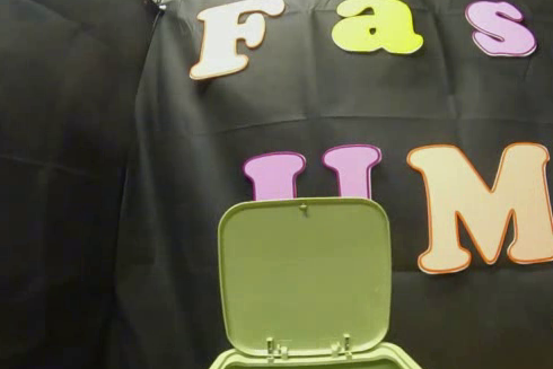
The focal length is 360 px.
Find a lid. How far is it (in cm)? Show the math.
Pixel: (303, 245)
Edge pixels: (220, 282), (390, 274)
Size in the image = √((390 - 220)² + (282 - 274)²) = 170 px
Physical size ≈ 19.0 cm
Depth = focal length × physical size / size in the image = 360 × 19.0 / 170 = 40.2 cm
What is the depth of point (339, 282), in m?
0.391
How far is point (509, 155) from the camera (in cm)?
64.4
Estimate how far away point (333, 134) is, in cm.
75.4
